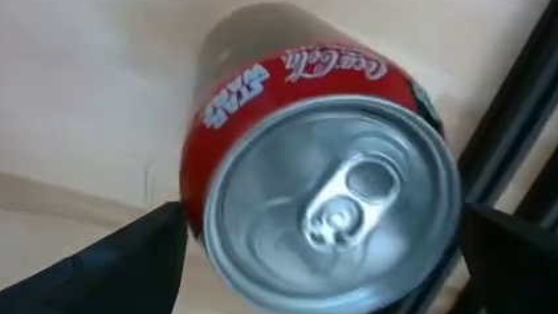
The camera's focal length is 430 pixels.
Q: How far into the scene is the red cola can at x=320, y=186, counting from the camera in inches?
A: Roughly 4 in
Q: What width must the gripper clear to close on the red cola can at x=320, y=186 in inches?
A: Roughly 3 in
